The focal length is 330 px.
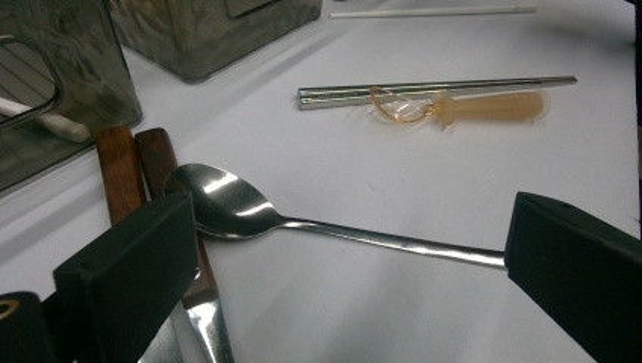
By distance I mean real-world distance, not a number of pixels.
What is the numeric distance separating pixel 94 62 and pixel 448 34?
0.933ft

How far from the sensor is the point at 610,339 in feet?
0.20

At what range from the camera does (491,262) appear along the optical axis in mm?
156

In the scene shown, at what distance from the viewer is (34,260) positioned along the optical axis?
133 mm

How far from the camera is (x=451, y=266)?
15.3 centimetres

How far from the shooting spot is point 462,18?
0.33 meters

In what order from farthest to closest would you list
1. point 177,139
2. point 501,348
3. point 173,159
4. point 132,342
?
point 177,139, point 173,159, point 501,348, point 132,342

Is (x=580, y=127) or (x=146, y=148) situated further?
(x=580, y=127)

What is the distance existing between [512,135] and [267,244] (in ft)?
0.59

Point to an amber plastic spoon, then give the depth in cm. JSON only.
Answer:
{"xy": [468, 106], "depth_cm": 22.1}

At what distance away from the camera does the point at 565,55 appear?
30.5 centimetres

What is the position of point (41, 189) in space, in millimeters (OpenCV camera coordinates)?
(-132, 4, 153)

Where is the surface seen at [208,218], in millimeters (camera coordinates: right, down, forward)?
(-48, 16, 140)

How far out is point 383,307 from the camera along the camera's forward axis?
0.14 metres

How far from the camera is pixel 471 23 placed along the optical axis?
0.33 m

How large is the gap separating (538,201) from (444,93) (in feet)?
0.59

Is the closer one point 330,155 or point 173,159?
point 173,159

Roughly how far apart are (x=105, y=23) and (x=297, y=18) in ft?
0.52

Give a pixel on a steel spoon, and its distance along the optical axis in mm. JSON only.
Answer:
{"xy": [227, 204], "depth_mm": 143}
